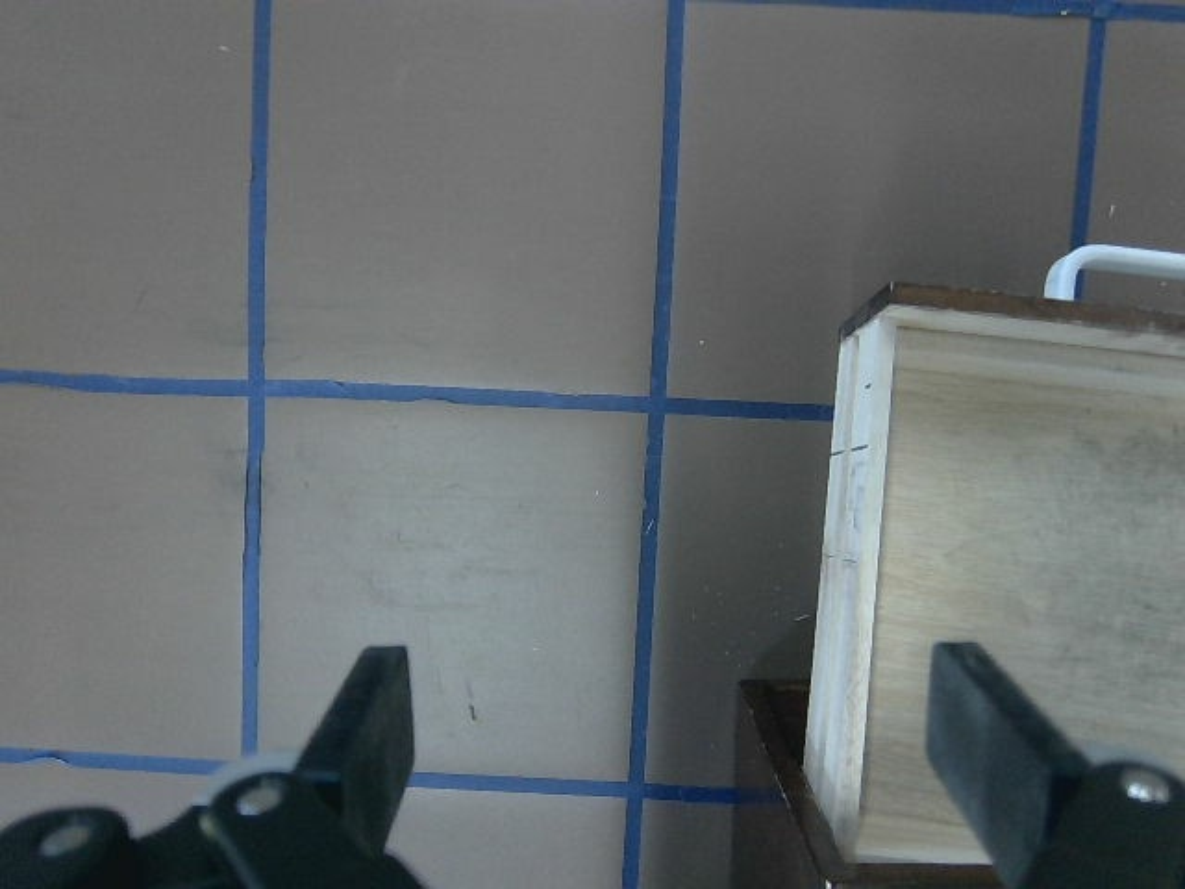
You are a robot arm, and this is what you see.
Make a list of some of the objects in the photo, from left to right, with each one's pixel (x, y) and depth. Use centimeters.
brown wooden cabinet: [782, 839]; 38.2 cm
wooden drawer: [1008, 473]; 40.8 cm

